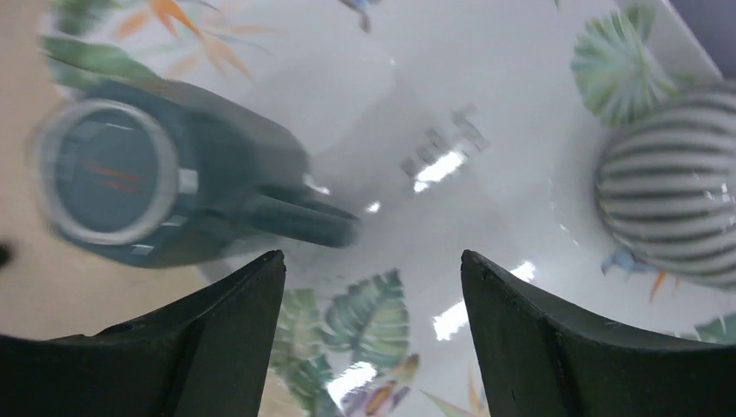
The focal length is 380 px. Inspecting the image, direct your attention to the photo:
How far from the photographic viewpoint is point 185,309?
0.284ft

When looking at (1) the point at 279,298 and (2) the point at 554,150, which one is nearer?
(1) the point at 279,298

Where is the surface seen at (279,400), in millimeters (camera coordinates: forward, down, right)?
(239, 119, -61)

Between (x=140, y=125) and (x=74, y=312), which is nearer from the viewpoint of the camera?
(x=140, y=125)

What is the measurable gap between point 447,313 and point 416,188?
0.080m

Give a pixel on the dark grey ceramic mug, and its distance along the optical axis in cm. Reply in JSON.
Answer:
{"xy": [147, 187], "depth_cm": 12.0}

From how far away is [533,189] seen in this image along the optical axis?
0.227 metres

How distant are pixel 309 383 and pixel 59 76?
25.3 cm

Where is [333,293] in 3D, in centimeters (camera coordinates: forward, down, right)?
(23.5, 4.9, -2.6)

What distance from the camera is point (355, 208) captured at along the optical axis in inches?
9.12

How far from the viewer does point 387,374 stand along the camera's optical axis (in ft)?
0.776

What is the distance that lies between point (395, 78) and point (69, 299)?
0.256 m

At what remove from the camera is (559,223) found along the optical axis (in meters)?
0.228

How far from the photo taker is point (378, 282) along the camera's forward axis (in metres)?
0.233

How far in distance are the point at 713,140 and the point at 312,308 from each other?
21.9 cm

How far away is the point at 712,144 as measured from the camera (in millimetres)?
159

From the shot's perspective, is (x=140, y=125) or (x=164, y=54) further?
(x=164, y=54)

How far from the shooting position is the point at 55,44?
0.778 ft

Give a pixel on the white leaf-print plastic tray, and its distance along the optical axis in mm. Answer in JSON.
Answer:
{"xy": [521, 78], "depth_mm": 225}
